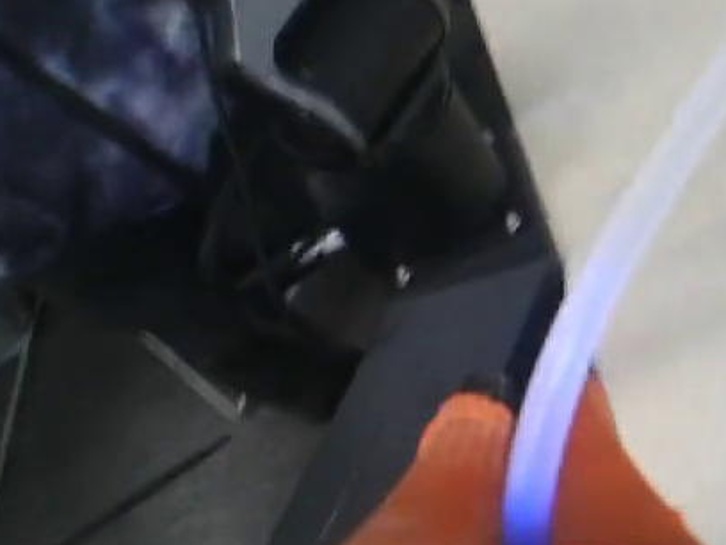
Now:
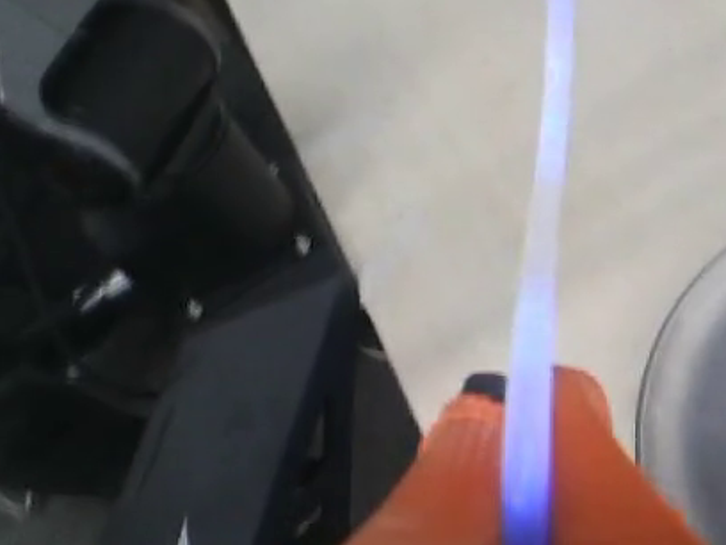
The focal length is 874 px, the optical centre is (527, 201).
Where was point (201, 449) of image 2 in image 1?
[397, 420]
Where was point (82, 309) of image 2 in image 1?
[300, 262]
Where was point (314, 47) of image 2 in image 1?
[538, 7]
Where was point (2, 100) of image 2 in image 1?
[238, 57]
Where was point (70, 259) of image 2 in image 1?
[290, 213]
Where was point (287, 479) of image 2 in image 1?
hidden
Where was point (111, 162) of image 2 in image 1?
[335, 127]
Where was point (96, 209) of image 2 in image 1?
[318, 170]
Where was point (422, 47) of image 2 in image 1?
[654, 14]
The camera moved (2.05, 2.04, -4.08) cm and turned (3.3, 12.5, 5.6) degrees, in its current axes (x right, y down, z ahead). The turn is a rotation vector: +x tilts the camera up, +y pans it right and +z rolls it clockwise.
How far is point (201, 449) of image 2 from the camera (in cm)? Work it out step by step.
In image 1: (397, 420)
Lens distortion: small
With the camera's turn undone = (397, 420) rotated by (-3.3, -12.5, -5.6) degrees = (215, 511)
Parallax in y = 511 - 449 = 62 px
Pixels from centre = 511 - 201 = 310 px
Depth = (focal length × move down - pixels from centre × move ahead) / parallax = (874 × 2.04 - 310 × (-4.08)) / 62 = (1782.96 - (-1264.8)) / 62 = 3047.76 / 62 = 49.2 cm
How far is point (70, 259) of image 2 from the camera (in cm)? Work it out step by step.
In image 1: (290, 213)
Lens distortion: small
With the camera's turn undone = (290, 213) rotated by (-3.3, -12.5, -5.6) degrees = (73, 302)
Parallax in y = 302 - 259 = 43 px
Pixels from centre = 302 - 201 = 101 px
Depth = (focal length × move down - pixels from centre × move ahead) / parallax = (874 × 2.04 - 101 × (-4.08)) / 43 = (1782.96 - (-412.08)) / 43 = 2195.04 / 43 = 51.0 cm
